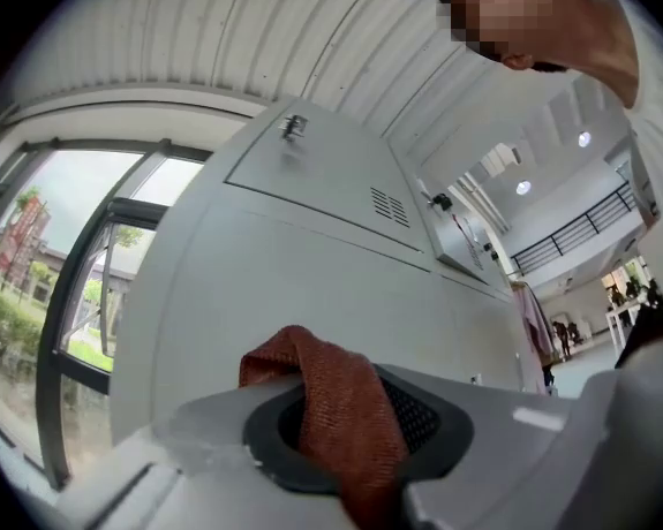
Operator: What's the depth to the point at (228, 263)?
Robot: 4.5in.
Operator: What's the depth to the point at (417, 156)?
Robot: 55.0in.
Operator: What's the depth to the point at (233, 383)?
Robot: 3.2in.
Operator: What's the depth to the point at (404, 362)?
Robot: 5.2in.
Operator: What's the depth to the point at (292, 209)?
Robot: 6.4in.
Operator: What's the depth to the point at (271, 127)?
Robot: 9.0in.
